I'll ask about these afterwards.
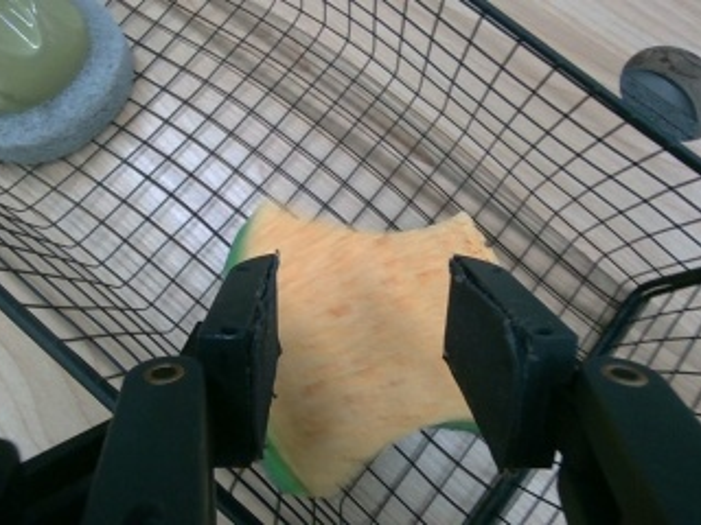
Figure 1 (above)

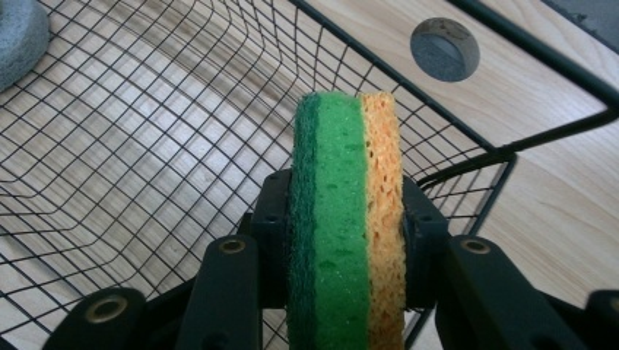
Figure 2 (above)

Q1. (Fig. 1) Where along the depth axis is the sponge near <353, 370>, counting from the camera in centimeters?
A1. 16.1 centimeters, roughly.

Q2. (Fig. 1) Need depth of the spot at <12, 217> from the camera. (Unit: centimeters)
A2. Roughly 18.2 centimeters.

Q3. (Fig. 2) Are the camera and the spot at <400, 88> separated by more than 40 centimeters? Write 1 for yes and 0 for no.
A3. 0

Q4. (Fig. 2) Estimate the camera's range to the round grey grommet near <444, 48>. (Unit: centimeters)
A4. About 23.2 centimeters from the camera.

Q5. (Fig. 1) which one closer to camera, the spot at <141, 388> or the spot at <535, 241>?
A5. That's the spot at <141, 388>.

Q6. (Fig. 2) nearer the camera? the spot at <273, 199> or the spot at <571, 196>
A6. The spot at <273, 199> is closest.

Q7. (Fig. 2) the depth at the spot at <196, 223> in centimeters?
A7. I'd estimate 17.3 centimeters.

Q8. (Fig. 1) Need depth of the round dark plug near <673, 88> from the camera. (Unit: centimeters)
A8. It's about 24.0 centimeters away.

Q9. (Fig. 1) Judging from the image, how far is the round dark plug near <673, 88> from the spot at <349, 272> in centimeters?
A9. Just about 19.4 centimeters.

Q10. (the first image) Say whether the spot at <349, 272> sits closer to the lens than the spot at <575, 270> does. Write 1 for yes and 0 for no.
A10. 1

